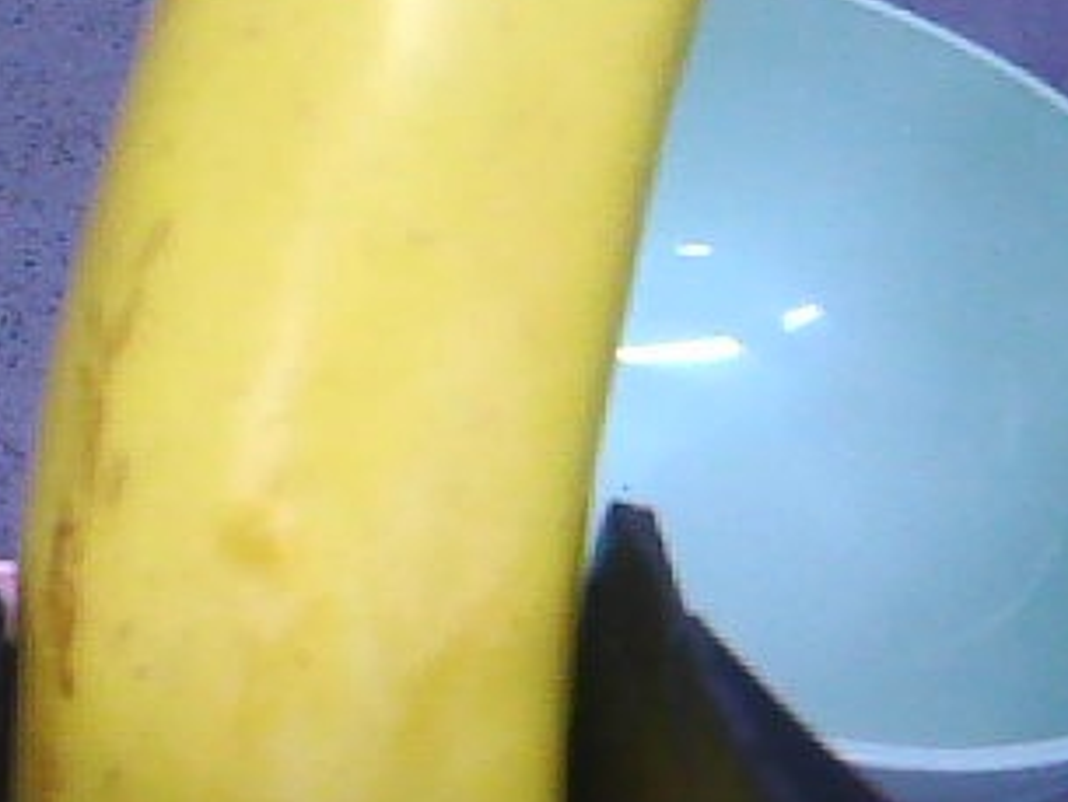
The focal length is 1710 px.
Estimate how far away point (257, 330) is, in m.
0.10
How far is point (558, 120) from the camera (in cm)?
10.4
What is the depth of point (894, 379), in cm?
38.2
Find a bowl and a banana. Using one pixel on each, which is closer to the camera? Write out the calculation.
Bowl: pixel (964, 429), depth ≈ 36.8 cm
Banana: pixel (302, 551), depth ≈ 9.8 cm
Depths: 9.8 < 36.8
Closer: banana
